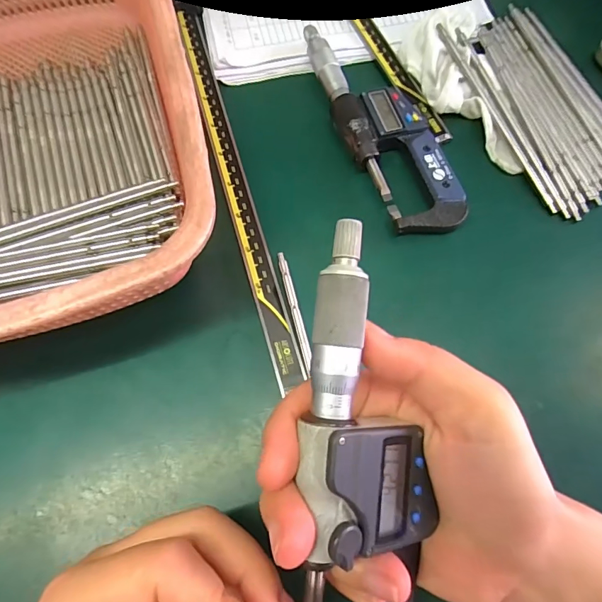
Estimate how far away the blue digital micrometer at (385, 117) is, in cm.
29.8
